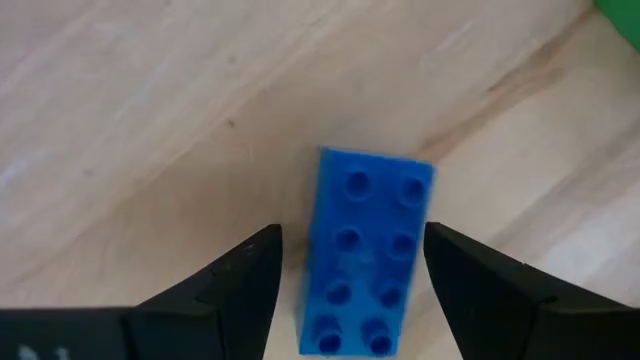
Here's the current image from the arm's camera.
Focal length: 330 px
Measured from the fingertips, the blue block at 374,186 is 0.03 metres away.
